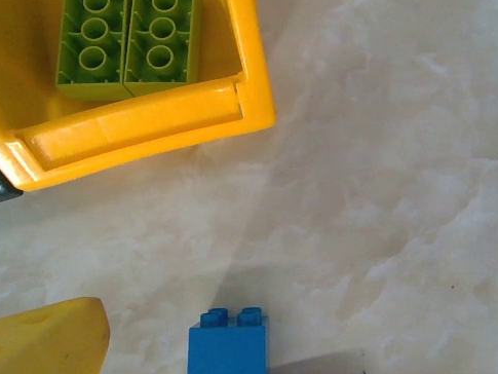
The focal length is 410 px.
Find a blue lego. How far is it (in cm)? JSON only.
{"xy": [225, 360], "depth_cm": 16.4}
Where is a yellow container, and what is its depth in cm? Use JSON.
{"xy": [141, 124], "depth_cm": 17.8}
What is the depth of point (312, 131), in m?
0.221
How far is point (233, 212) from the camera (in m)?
0.210
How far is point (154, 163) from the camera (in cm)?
21.4
